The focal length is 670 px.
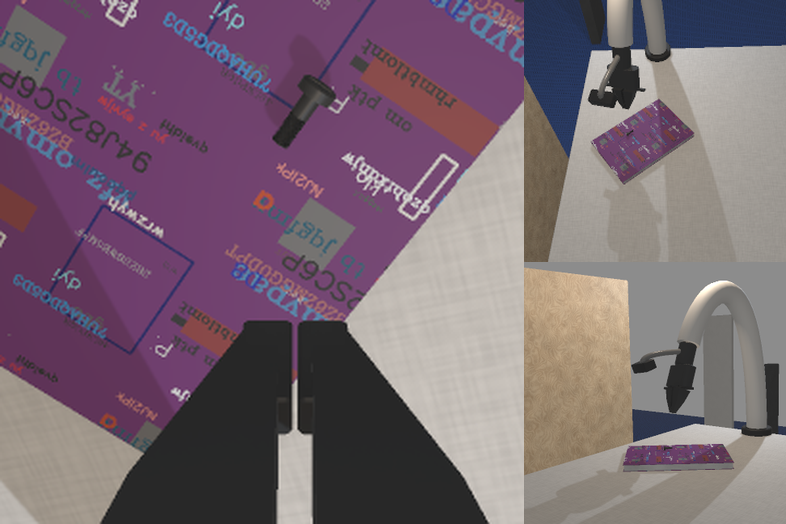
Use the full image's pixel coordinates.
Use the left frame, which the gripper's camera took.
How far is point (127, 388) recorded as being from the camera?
25.5 centimetres

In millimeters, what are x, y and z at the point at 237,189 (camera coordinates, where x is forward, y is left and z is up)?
(214, 8, 24)

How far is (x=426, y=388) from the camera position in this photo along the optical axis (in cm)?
25.5

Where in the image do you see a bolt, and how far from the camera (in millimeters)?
[303,108], 190 millimeters

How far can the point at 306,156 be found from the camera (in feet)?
0.674

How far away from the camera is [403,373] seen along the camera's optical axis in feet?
0.832

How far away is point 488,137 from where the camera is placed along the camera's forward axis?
19.5 centimetres

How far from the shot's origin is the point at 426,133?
19.7cm

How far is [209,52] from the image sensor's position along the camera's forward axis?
0.640ft

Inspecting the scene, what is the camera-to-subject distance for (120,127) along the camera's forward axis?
0.210 m
